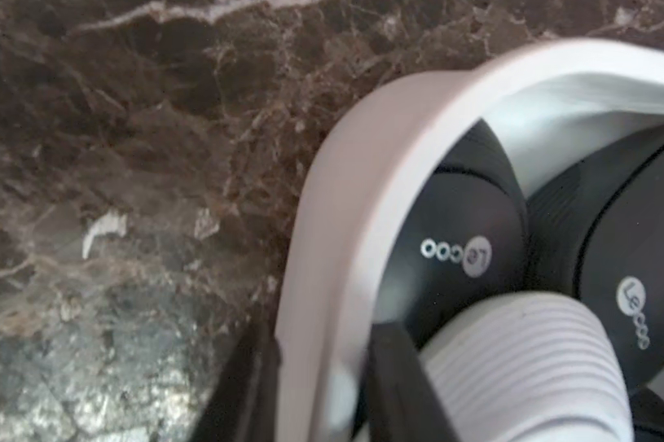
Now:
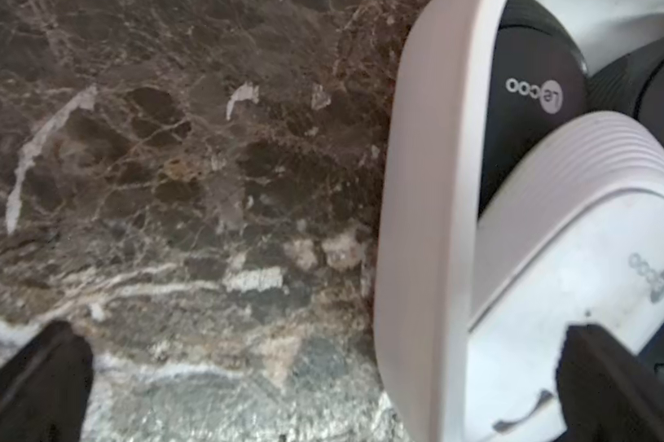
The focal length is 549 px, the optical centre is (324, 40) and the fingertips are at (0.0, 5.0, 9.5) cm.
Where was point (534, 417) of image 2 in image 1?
out of view
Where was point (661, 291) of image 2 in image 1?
out of view
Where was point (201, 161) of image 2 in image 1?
[48, 311]
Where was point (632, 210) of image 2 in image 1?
out of view
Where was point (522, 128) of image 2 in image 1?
[439, 294]
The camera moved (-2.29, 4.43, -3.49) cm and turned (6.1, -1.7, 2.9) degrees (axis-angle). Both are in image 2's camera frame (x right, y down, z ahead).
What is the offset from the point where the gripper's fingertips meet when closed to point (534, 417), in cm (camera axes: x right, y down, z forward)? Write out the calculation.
Match in image 1: out of view, so can't triangulate
Estimated depth ≈ 13.9 cm
Right of the camera ≈ 5.3 cm
Down from the camera ≈ 9.0 cm
Offset = (right, down, depth) − fingertips = (5.3, 9.0, 13.9) − (0.0, 5.0, 9.5) = (5.3, 4.0, 4.4) cm
Would the fingertips close on that exact spot? no
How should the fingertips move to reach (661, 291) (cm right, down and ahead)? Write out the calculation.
Match in image 1: out of view, so can't triangulate
Estimated depth ≈ 13.7 cm
Right of the camera ≈ 8.5 cm
Down from the camera ≈ 5.9 cm
Offset = (right, down, depth) − fingertips = (8.5, 5.9, 13.7) − (0.0, 5.0, 9.5) = (8.5, 0.9, 4.2) cm
Would the fingertips close on that exact spot? no
